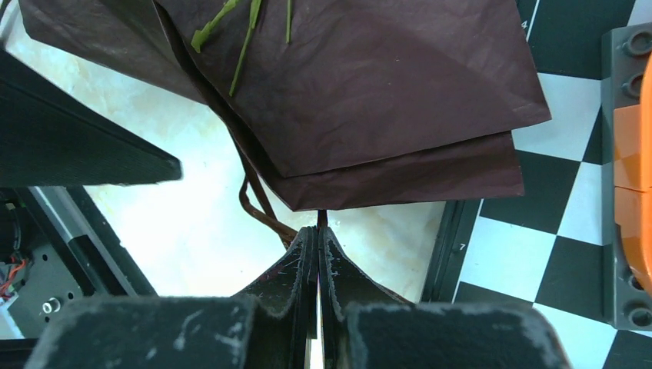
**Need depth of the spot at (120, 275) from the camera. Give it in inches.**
approximately 11 in

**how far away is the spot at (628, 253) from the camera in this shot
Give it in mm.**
approximately 136 mm

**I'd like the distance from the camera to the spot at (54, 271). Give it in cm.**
approximately 28 cm

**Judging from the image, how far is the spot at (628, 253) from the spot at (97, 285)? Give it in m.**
approximately 0.35 m

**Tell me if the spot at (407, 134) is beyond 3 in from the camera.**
yes

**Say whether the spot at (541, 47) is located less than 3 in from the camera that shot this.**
no

